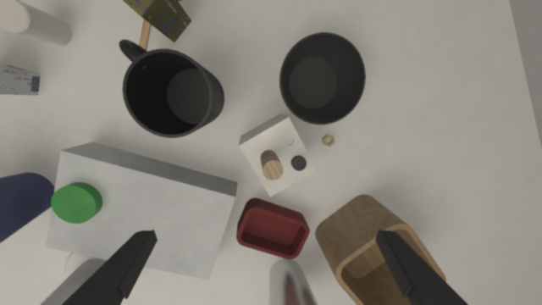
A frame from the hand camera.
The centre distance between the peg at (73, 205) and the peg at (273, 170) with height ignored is 23.4 cm.
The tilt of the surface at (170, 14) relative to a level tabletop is 90°.
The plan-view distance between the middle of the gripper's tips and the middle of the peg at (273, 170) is 2.2 cm.
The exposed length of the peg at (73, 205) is 1.3 cm.
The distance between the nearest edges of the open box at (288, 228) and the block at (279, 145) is 3.6 cm.
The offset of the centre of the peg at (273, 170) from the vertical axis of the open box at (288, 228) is 12.9 cm.
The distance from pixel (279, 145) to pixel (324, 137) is 10.1 cm.
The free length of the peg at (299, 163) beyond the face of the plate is 0.7 cm.
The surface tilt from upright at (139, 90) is 0°.
